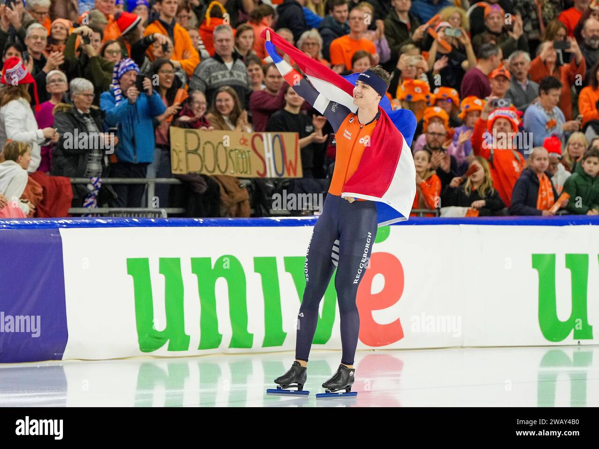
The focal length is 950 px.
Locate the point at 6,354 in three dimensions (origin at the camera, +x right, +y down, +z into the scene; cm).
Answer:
(-250, 111, 809)

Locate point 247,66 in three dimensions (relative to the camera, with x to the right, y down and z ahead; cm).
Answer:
(-68, -204, 1226)

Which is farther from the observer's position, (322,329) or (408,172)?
(322,329)

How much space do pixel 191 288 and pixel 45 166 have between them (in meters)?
2.75

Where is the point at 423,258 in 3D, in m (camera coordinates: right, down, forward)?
(1.26, 0.35, 9.64)

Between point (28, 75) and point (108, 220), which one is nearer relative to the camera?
point (108, 220)

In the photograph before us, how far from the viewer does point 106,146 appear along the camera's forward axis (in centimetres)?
1052

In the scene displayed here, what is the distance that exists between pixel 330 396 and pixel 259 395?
1.56ft

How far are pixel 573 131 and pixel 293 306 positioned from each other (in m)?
6.56

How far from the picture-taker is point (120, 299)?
28.1ft

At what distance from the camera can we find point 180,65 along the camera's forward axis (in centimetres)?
1181

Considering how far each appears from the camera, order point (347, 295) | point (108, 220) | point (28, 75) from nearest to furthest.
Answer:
point (347, 295) < point (108, 220) < point (28, 75)

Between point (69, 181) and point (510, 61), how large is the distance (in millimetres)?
7315

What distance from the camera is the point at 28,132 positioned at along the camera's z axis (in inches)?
391

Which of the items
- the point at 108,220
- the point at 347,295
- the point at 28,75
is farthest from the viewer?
the point at 28,75

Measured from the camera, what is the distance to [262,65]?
1250 centimetres

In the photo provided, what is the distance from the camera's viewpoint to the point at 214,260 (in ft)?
29.5

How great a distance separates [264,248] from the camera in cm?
919

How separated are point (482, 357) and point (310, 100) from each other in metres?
3.40

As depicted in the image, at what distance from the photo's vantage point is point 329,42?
13735 millimetres

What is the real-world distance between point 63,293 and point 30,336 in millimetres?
470

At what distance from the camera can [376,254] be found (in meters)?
9.48

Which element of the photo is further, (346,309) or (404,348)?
(404,348)
